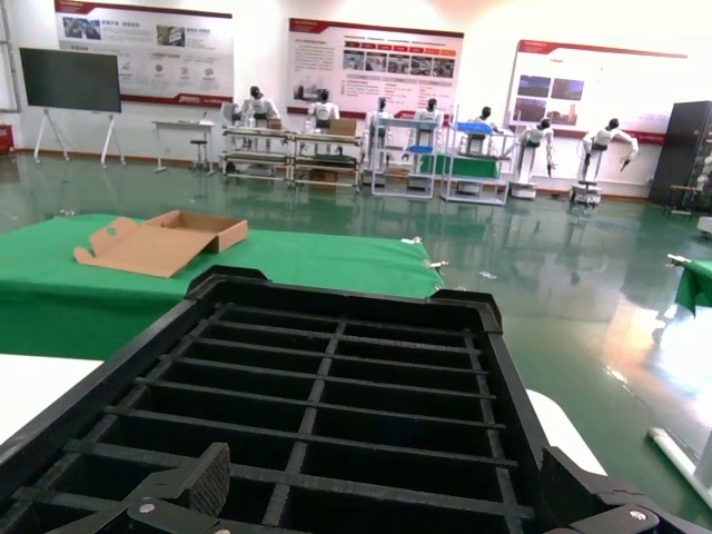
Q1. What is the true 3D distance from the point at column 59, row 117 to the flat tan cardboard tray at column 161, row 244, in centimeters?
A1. Around 799.9 centimeters

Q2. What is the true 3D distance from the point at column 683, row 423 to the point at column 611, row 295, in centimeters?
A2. Around 182.4 centimeters

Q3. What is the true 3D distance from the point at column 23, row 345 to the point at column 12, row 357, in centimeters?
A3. Around 40.5 centimeters

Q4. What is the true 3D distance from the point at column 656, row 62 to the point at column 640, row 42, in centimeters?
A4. Around 44.1 centimeters

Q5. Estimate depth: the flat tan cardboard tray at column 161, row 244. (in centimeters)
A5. Around 111.9 centimeters

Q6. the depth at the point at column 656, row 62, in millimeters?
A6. Around 7219 millimeters

